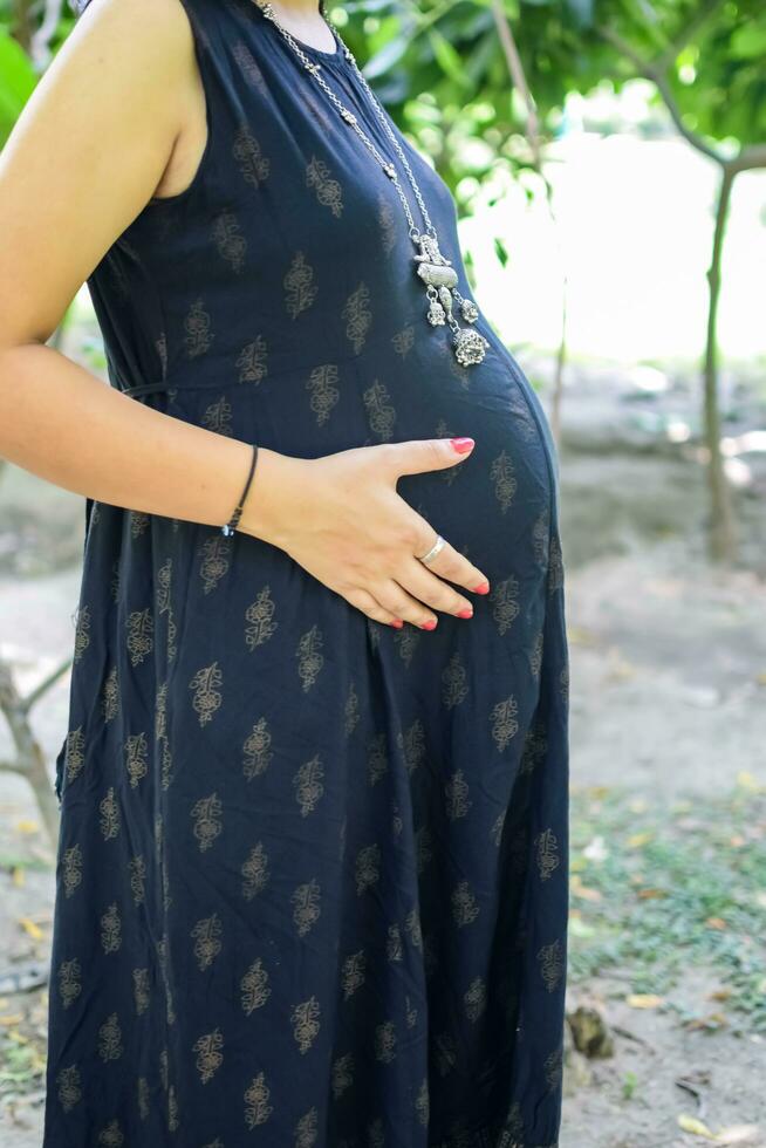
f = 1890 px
Guess how far the silver pendant is from the lens.
[A] 73 cm [B] 131 cm
[B]
Guess how far pixel <134, 193> is from the lens.
[A] 116 cm [B] 218 cm [C] 773 cm [D] 410 cm
[A]
Guess how far the tree branch at <663, 93> is from the lens.
[A] 582 cm [B] 311 cm
[B]
Guess how far the tree trunk at <711, 394> is from the lens.
[A] 181 cm [B] 356 cm
[B]
Guess how far pixel <268, 437> is from the lens.
[A] 194 cm [B] 125 cm
[B]
Guess how far the black thread bracelet is from the lens.
[A] 57 cm [B] 121 cm [C] 27 cm
[B]
Tell me the distance from the camera to pixel <205, 902>.
[A] 64 cm [B] 90 cm [C] 128 cm
[C]
For the log: distance between the silver pendant at <444, 298> and the black thread bracelet at <241, 501>?
[A] 12 cm [B] 22 cm
[B]
